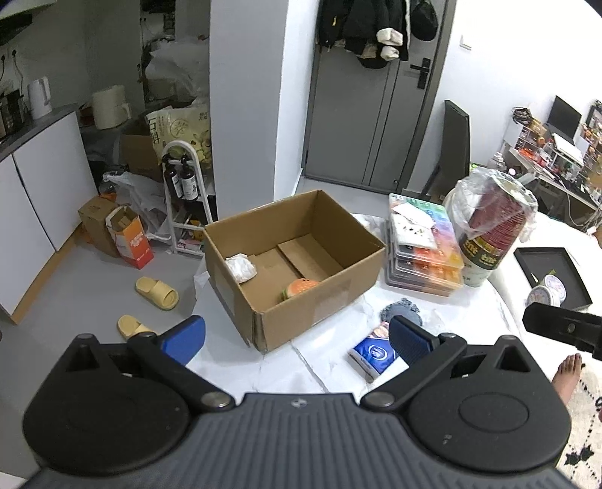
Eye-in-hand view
Give the depth of pixel (441, 197) relative to the camera. A rough figure will do. Write numbers in words.
One hundred sixty-five centimetres.
Camera-to-pixel (394, 230) range? A rough figure will do. Write numbers in words.
Forty-six centimetres.
Distance from camera to pixel (245, 314): does it exceed 50 centimetres? Reply YES or NO.
NO.
